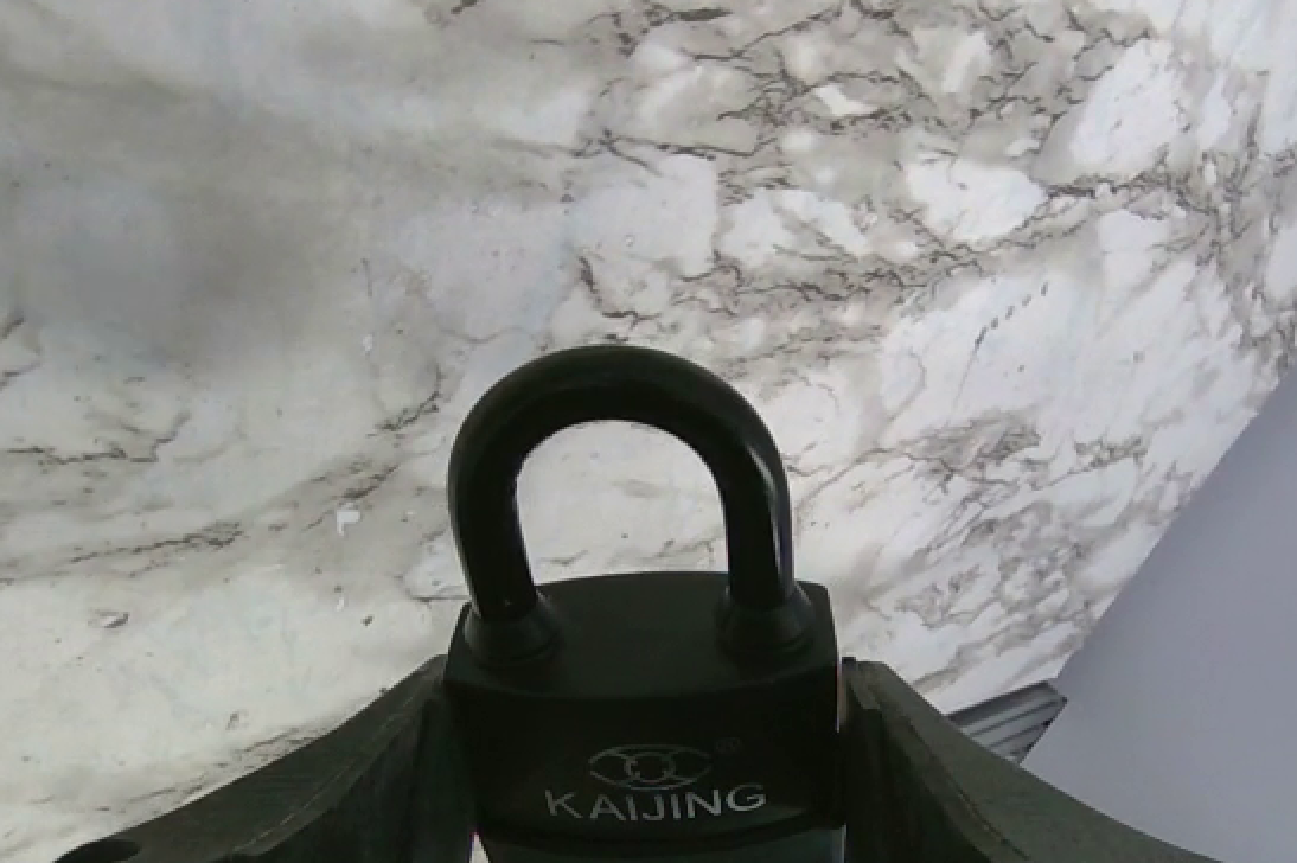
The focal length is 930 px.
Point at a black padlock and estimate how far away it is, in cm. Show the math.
Position in the image: (646, 714)
Endpoints: (457, 633), (832, 622)
Apparent size = √((832 − 457)² + (633 − 622)²) = 375 px
True size ≈ 5.1 cm
Depth = focal length × true size / apparent size = 930 × 5.1 / 375 = 12.6 cm
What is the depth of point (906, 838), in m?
0.094
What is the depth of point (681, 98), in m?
0.200
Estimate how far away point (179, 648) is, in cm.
21.0
